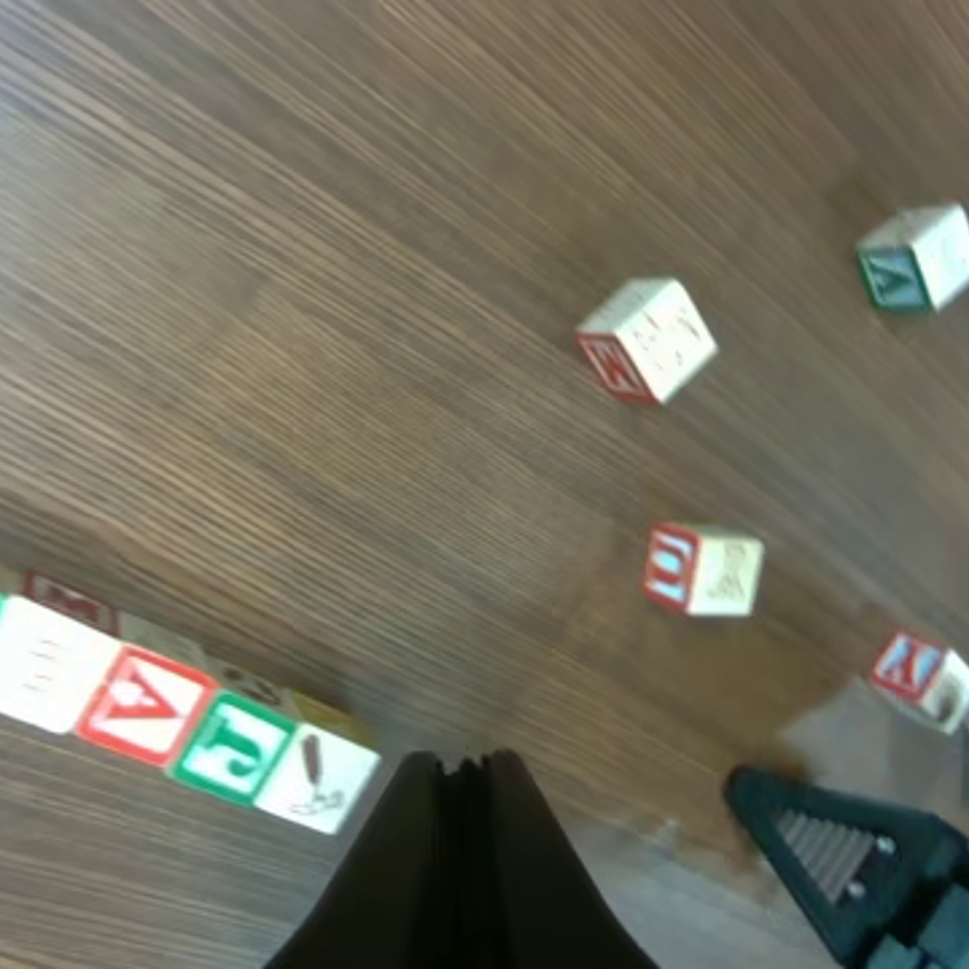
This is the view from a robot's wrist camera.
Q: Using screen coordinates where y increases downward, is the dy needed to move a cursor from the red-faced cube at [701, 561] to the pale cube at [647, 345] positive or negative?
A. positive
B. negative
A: B. negative
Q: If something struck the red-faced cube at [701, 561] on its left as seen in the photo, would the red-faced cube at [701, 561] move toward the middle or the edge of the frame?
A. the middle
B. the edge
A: B. the edge
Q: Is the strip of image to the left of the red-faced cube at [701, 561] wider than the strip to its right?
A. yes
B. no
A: A. yes
